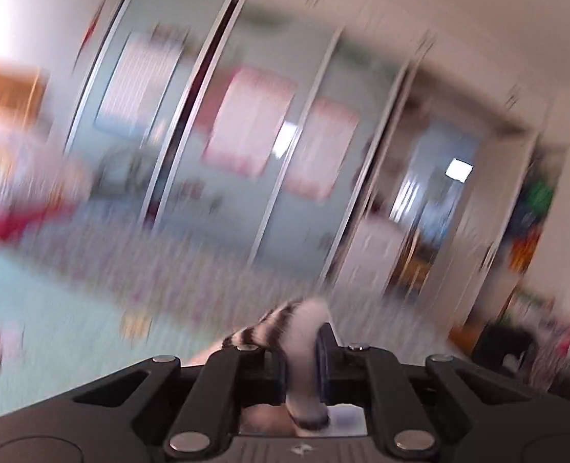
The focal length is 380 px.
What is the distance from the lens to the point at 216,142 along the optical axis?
2.323 m

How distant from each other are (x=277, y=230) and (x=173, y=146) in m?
0.866

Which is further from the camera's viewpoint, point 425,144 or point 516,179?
point 425,144

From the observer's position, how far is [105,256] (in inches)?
45.16

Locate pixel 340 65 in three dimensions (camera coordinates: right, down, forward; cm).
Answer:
(35.6, -108.4, 231.1)

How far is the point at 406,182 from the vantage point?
3.114m

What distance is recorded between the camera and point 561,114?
2340 millimetres

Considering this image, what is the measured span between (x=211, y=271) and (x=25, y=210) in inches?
28.12

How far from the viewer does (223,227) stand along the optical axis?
2437mm

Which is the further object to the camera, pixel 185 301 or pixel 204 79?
pixel 204 79

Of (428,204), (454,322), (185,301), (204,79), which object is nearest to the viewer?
(185,301)

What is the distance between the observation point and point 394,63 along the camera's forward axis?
7.700 feet

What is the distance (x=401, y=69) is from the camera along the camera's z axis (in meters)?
2.360

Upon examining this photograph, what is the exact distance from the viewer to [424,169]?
3138 mm

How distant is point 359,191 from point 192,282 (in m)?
1.567

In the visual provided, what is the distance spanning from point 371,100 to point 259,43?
2.688 feet

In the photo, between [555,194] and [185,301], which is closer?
[185,301]

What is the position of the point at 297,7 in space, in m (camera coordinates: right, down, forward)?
(0.069, -1.455, 2.180)

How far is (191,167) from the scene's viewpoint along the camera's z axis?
2339 millimetres

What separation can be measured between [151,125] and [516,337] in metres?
2.495

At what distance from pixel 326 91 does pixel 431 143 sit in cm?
126.7

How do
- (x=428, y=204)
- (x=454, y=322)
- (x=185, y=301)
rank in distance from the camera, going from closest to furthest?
(x=185, y=301) < (x=454, y=322) < (x=428, y=204)

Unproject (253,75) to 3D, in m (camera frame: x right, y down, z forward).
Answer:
(-0.206, -0.984, 2.260)
